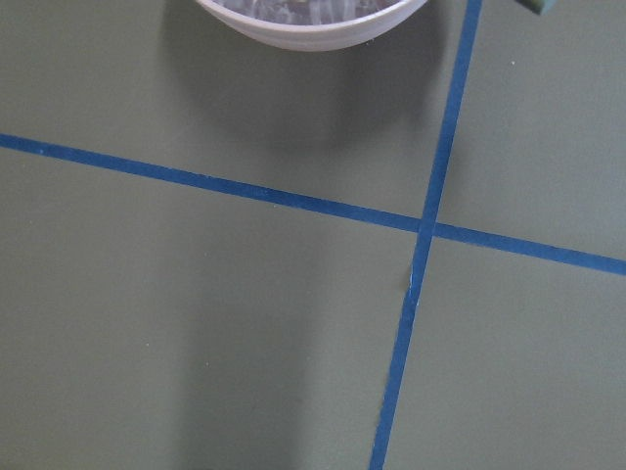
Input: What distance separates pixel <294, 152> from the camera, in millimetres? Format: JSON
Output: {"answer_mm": 327}
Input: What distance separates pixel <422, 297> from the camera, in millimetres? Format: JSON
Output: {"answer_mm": 320}
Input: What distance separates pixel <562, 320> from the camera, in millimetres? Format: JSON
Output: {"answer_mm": 315}
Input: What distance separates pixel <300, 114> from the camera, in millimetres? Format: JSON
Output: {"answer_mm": 327}
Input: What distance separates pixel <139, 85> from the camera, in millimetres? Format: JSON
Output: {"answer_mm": 334}
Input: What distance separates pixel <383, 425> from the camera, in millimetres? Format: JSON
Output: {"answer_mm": 321}
